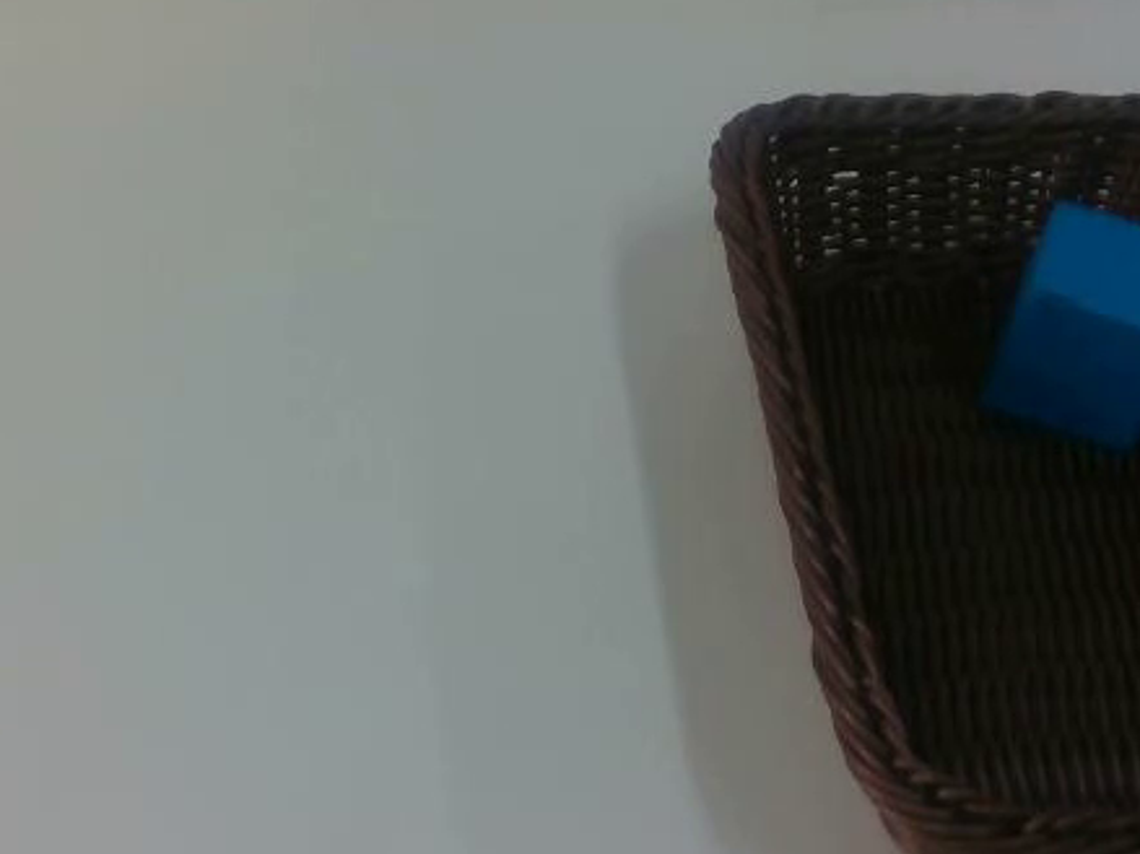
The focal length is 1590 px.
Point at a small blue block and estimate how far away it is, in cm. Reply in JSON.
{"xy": [1099, 333], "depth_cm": 48.9}
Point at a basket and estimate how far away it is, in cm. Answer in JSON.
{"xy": [1011, 585], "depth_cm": 49.2}
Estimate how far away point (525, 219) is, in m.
0.62
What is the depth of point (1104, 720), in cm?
46.0
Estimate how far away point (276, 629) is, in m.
0.49
